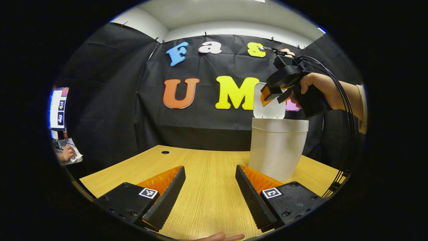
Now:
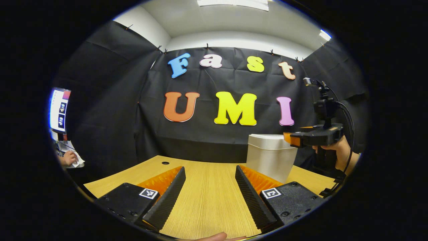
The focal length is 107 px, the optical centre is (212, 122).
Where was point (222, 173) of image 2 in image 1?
[225, 161]
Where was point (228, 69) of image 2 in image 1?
[228, 54]
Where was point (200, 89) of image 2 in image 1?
[200, 75]
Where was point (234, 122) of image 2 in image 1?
[236, 106]
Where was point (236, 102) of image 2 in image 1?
[238, 86]
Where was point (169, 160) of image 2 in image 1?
[169, 149]
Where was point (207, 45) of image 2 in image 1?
[205, 33]
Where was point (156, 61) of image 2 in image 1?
[154, 52]
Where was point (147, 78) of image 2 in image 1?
[146, 68]
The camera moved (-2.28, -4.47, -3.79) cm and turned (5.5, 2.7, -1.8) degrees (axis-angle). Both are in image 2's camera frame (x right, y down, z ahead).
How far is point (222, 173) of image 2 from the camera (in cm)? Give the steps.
In image 1: (225, 161)
Lens distortion: too large to triangulate
Depth by eye: about 54.1 cm
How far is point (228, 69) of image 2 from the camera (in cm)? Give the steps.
In image 1: (228, 54)
Lens distortion: too large to triangulate
Depth by eye: about 86.0 cm
